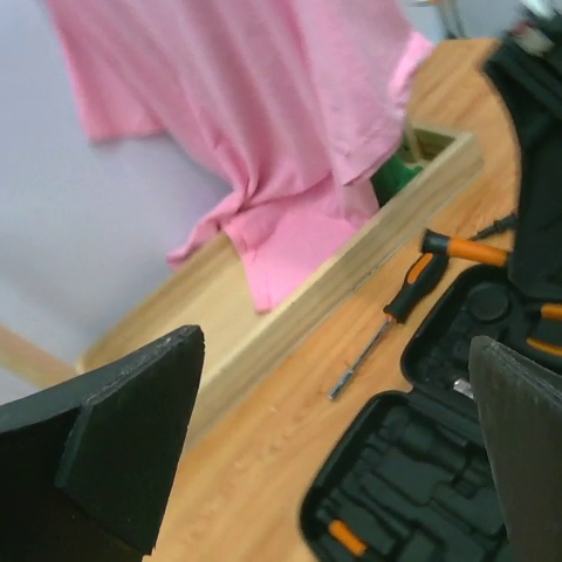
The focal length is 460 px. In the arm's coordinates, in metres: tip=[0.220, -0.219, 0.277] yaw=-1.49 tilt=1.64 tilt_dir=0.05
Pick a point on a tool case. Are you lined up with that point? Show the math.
Tool case: pixel (405, 480)
Going straight down, the gripper lands at: (507, 541)
Gap right in the image: about -0.066 m
Gap up in the image: about 0.051 m
Image right, in the arm's axes = (cos(yaw), sin(yaw)) = (cos(-1.49), sin(-1.49)) = (0.081, -0.997)
Image up, in the arm's axes = (-sin(yaw), cos(yaw)) = (0.997, 0.081)
Move = gap right * image right + gap up * image up = -0.066 * (0.081, -0.997) + 0.051 * (0.997, 0.081) = (0.046, 0.070) m
New position = tip + move = (0.220, -0.219) + (0.046, 0.070) = (0.266, -0.149) m
Distance to move = sqrt(0.046^2 + 0.070^2) = 0.084 m
Lined up (within 0.02 m)? 0.084 >= 0.02, so no
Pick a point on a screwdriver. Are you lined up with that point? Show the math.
Screwdriver: pixel (426, 272)
Going straight down, the gripper lands at: (507, 541)
Gap right in the image: about -0.021 m
Gap up in the image: about 0.251 m
Image right, in the arm's axes = (cos(yaw), sin(yaw)) = (cos(-1.49), sin(-1.49)) = (0.081, -0.997)
Image up, in the arm's axes = (-sin(yaw), cos(yaw)) = (0.997, 0.081)
Move = gap right * image right + gap up * image up = -0.021 * (0.081, -0.997) + 0.251 * (0.997, 0.081) = (0.249, 0.041) m
New position = tip + move = (0.220, -0.219) + (0.249, 0.041) = (0.469, -0.178) m
Distance to move = sqrt(0.249^2 + 0.041^2) = 0.252 m
Lined up (within 0.02 m)? 0.252 >= 0.02, so no
